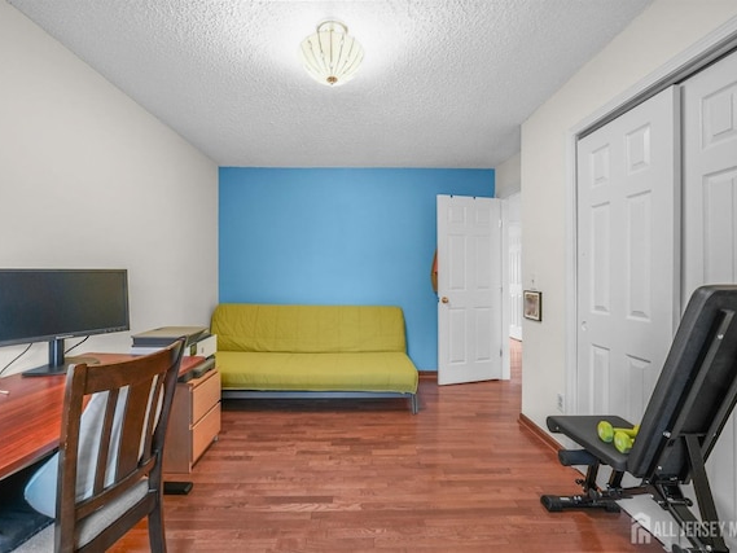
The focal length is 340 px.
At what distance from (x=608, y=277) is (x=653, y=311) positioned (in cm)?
34

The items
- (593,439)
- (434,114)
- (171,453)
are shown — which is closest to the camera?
(593,439)

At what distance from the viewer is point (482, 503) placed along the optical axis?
182 centimetres

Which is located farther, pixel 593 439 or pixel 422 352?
pixel 422 352

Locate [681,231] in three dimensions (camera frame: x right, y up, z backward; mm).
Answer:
(1389, 202, -1575)

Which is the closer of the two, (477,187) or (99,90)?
(99,90)

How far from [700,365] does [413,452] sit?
169 cm

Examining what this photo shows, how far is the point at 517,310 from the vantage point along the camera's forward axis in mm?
6319

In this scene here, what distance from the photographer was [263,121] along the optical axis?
2.70 m

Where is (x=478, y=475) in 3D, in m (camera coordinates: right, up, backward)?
(0.66, -1.20, -2.07)

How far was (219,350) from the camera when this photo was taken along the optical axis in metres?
3.55

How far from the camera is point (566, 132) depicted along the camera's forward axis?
224 centimetres

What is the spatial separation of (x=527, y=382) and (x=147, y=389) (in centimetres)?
262

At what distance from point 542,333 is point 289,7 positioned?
8.23 ft

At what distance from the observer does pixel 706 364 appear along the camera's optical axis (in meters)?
1.11

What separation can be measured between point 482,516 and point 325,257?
281 centimetres

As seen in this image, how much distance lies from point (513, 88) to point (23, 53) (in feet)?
9.00

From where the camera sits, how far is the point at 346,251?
154 inches

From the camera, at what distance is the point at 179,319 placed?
2.98m

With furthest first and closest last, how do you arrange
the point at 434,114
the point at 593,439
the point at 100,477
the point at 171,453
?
the point at 434,114 → the point at 171,453 → the point at 593,439 → the point at 100,477

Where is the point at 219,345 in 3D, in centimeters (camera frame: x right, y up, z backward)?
(-160, -74, -357)

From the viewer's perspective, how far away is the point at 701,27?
1.41 metres

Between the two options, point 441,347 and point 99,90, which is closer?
point 99,90
